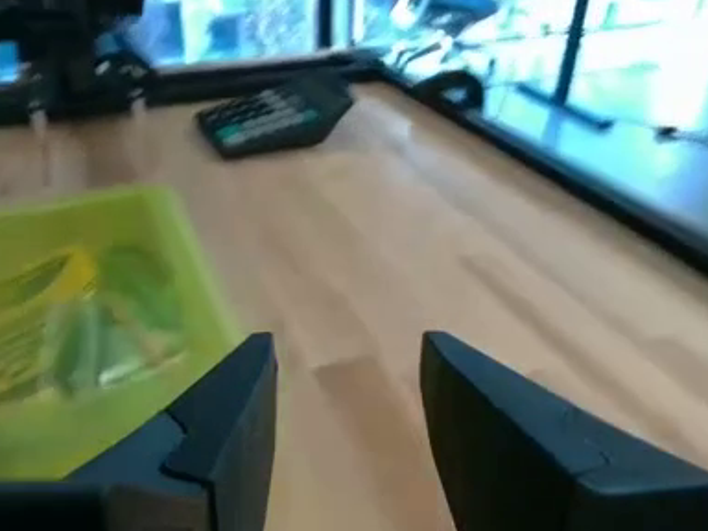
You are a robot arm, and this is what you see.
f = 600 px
Comparing how far the surface at column 190, row 216 and the surface at column 65, row 360 are from the camera, the nearer is the surface at column 65, row 360.
Comparing how far the surface at column 297, row 478 and the surface at column 546, row 11 are from the camera, the nearer is the surface at column 297, row 478.
Comparing how far the surface at column 476, row 340 and the surface at column 257, row 30 are from the camera, the nearer is the surface at column 476, row 340.
The surface at column 225, row 8 appears at a camera distance of 3140mm.
